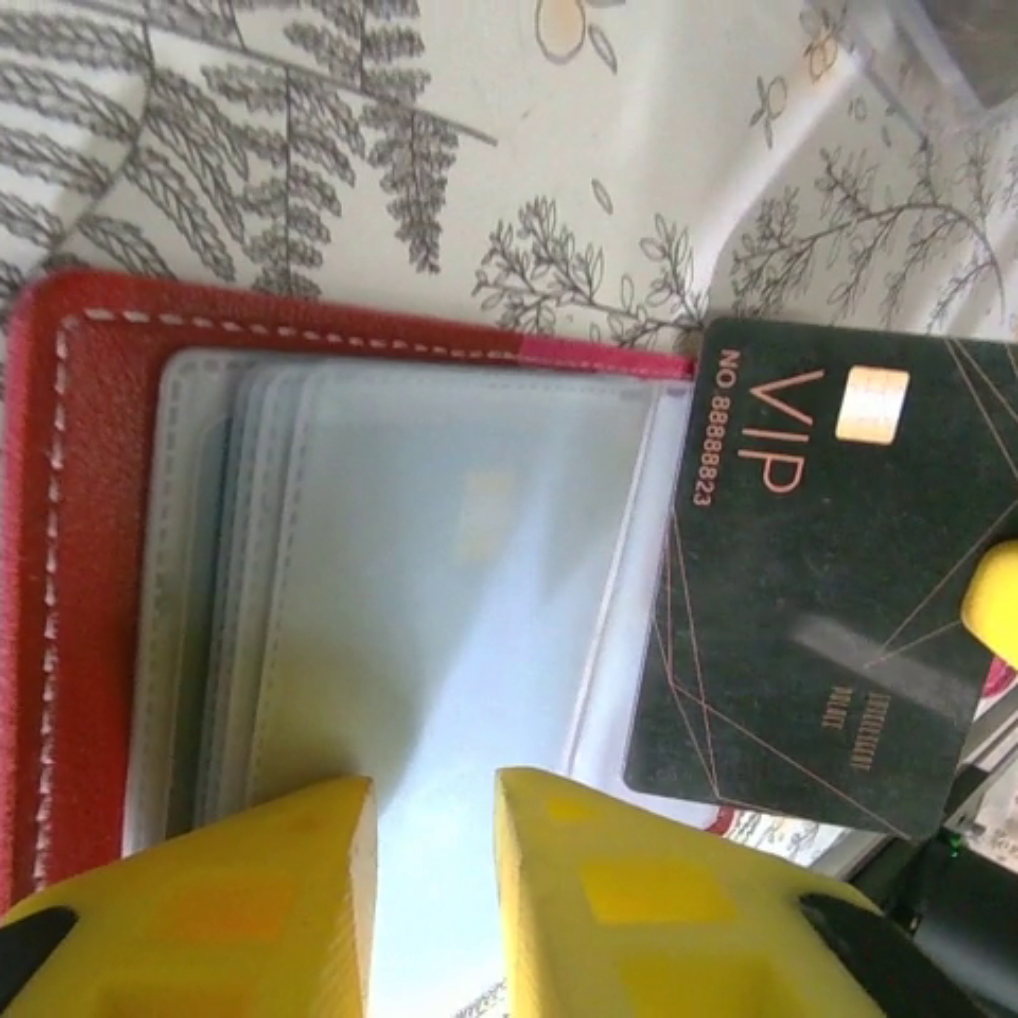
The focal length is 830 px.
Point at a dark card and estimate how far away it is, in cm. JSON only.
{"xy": [859, 465], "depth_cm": 12.4}
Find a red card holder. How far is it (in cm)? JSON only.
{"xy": [96, 338], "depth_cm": 6.5}
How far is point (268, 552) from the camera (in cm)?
7.6
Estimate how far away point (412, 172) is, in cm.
8.7
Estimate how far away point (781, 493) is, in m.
0.126
